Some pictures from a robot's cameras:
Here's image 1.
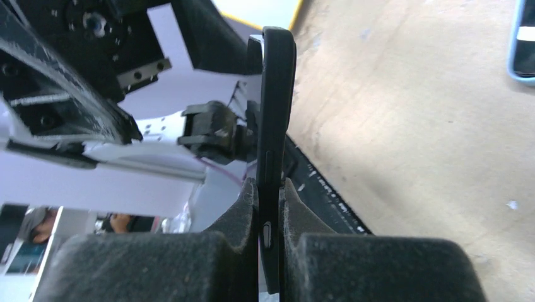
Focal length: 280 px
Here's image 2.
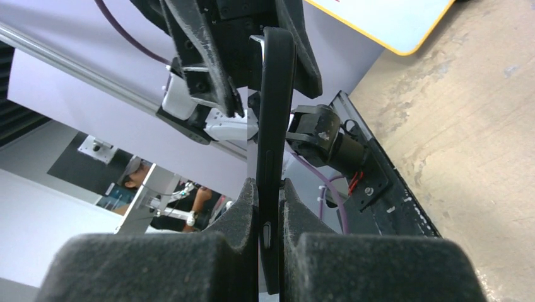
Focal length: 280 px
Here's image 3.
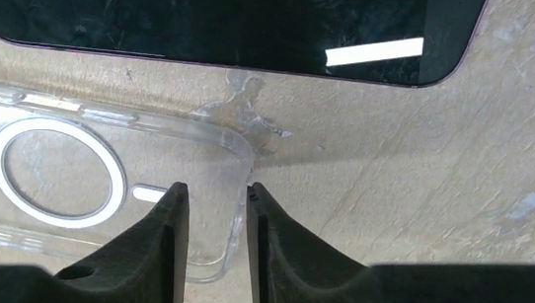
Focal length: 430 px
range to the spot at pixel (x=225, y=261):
18.9 centimeters.
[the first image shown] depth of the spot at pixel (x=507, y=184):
19.0 centimeters.
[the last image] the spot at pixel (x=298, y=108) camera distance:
14.8 centimeters.
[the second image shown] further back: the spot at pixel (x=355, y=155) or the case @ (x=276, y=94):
The spot at pixel (x=355, y=155).
